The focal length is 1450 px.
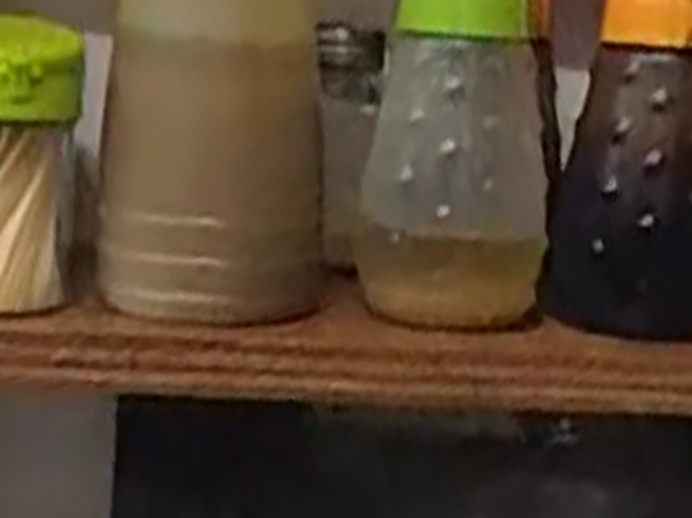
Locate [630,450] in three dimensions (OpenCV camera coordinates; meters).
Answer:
(0.114, 0.077, 0.573)

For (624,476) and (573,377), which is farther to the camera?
(624,476)

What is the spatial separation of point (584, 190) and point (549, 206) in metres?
0.012

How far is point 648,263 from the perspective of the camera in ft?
1.461

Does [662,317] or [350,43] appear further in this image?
[350,43]

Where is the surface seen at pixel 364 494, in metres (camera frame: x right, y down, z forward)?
(0.007, 0.091, 0.562)

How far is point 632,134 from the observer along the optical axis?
44.6 centimetres

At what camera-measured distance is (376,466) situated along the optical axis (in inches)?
21.81

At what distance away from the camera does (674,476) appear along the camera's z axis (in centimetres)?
57.7

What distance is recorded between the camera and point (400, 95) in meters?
0.458

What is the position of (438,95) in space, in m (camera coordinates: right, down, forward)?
(0.028, -0.050, 0.443)

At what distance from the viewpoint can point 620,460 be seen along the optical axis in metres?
0.575

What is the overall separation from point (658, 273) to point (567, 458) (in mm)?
148

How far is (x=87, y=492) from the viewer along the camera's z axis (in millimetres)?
549

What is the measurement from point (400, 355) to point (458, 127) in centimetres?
7.1

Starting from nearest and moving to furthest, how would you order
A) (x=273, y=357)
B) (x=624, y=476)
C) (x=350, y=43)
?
(x=273, y=357)
(x=350, y=43)
(x=624, y=476)

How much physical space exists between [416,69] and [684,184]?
0.299 feet

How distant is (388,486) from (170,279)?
0.153m

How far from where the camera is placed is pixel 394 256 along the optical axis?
44.7cm

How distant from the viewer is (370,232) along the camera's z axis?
0.453 metres

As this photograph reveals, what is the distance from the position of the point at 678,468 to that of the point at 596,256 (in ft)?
0.525

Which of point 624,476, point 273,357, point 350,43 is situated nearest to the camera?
point 273,357

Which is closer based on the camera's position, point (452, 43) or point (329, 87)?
point (452, 43)
